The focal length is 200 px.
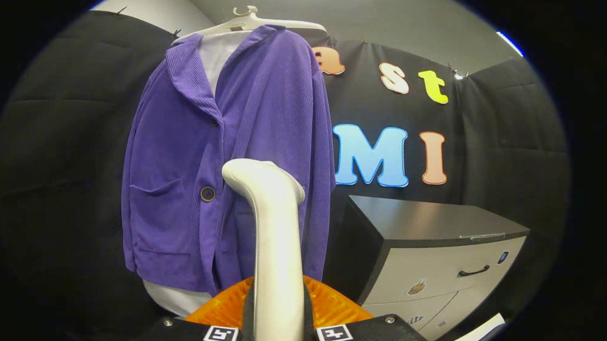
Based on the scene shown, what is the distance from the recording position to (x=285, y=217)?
134 mm

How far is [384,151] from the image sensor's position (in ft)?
2.790

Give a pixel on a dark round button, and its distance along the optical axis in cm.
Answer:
(208,193), 24.6 cm

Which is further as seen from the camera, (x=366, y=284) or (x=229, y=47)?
(x=229, y=47)

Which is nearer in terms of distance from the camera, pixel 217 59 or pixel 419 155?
pixel 217 59

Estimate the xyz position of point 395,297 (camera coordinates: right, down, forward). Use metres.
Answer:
(0.176, 0.249, 0.258)

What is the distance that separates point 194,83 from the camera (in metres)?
0.271

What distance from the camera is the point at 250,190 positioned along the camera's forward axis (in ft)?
0.497

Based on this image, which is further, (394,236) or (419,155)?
(419,155)

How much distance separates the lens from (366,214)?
1.227ft

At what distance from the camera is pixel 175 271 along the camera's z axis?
24.2cm

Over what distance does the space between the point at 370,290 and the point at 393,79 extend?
1.088 metres

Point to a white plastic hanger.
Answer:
(253,22)

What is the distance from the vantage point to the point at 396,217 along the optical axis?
1.191 feet

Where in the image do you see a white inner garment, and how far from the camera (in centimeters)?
(216, 55), 30.4 centimeters

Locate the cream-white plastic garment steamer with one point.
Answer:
(273, 256)

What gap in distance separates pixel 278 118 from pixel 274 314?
0.917 ft

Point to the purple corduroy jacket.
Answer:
(246, 146)

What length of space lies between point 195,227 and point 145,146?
196 millimetres

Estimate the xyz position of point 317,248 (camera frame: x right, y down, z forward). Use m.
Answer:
(0.025, 0.138, 0.289)

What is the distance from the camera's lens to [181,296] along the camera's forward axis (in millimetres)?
244

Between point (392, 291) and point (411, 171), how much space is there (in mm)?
717
